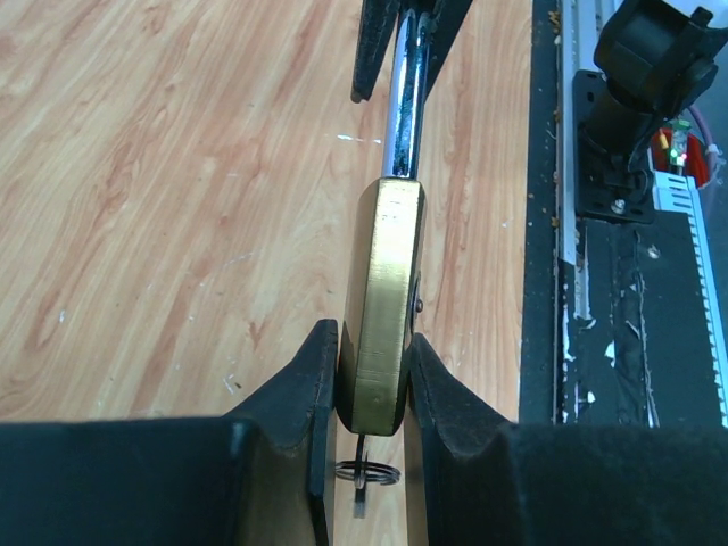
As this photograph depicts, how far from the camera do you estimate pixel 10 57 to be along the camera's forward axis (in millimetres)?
526

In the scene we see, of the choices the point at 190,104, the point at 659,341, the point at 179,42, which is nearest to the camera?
the point at 659,341

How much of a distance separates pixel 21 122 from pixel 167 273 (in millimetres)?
238

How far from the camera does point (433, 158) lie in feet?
1.54

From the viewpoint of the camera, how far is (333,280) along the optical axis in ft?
1.32

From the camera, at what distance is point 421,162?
18.45 inches

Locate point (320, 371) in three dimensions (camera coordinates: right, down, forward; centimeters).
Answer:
(-0.9, 2.0, 9.8)

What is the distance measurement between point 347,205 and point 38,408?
0.28m

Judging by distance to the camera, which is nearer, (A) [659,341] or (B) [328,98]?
(A) [659,341]

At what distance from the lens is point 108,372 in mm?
359

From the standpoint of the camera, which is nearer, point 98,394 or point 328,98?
point 98,394

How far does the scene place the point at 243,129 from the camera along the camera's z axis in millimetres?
483

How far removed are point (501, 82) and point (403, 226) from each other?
493 millimetres

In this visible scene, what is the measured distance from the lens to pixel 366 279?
0.319 feet

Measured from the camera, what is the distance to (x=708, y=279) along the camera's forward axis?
40.6 cm

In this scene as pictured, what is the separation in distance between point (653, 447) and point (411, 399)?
0.07 meters

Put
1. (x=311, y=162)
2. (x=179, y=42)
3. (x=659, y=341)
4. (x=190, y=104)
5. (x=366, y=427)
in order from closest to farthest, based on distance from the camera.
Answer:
1. (x=366, y=427)
2. (x=659, y=341)
3. (x=311, y=162)
4. (x=190, y=104)
5. (x=179, y=42)

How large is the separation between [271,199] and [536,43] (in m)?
0.38

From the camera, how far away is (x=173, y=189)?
0.44m

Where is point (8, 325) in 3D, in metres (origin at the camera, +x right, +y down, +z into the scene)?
(-0.267, 0.040, 0.376)

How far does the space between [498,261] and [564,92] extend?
0.781 feet

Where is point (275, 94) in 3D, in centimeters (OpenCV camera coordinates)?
(-9.0, -18.3, 50.8)

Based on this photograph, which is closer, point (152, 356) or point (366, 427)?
point (366, 427)
